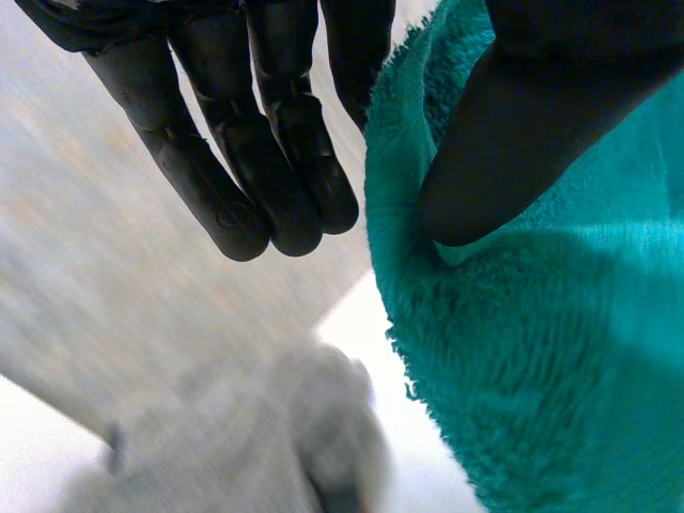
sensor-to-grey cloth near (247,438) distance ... 12.2 inches
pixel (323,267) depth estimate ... 28.3 inches
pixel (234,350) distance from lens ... 26.4 inches
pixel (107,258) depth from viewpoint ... 22.4 inches
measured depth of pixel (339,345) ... 24.5 inches
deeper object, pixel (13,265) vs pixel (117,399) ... pixel (117,399)
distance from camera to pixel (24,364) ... 21.7 inches
